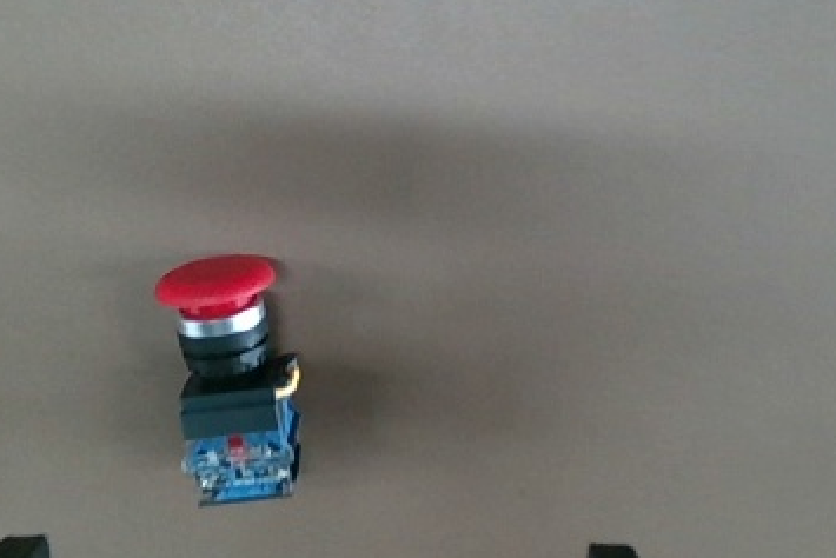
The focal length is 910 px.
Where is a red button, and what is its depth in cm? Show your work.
Position in the image: (210, 288)
Endpoints: (156, 296), (275, 279)
Apparent span = √((275 - 156)² + (296 - 279)²) = 120 px
True span ≈ 3.8 cm
Distance = focal length · true span / apparent span = 910 · 3.8 / 120 = 28.8 cm
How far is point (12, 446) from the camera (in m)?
0.328
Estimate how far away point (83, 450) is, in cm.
32.9
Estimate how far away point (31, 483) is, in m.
0.332
